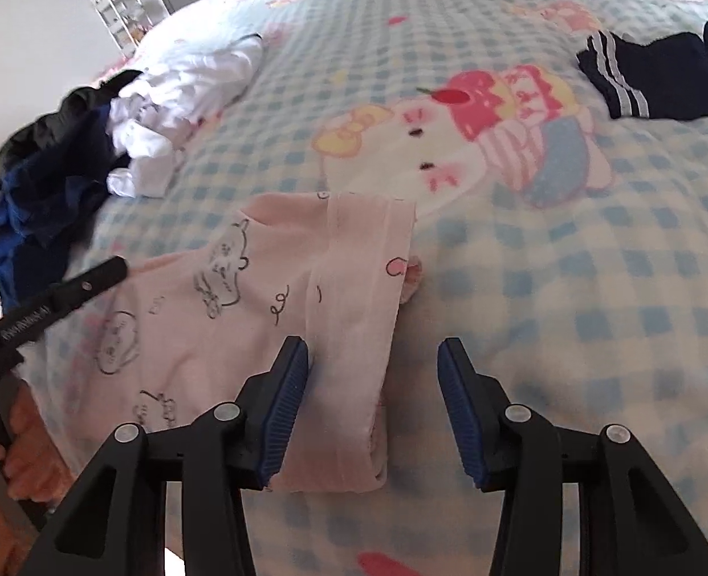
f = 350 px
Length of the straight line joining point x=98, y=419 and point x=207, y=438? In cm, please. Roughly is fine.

19 cm or so.

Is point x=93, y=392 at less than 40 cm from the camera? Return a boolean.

true

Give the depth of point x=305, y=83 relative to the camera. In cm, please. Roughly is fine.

Looks like 33 cm.

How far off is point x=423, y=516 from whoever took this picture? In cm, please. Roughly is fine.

12 cm or so.

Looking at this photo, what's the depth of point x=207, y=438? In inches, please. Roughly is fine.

I'd estimate 3 in.

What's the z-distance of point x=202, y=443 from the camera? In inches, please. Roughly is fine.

3 in or so.

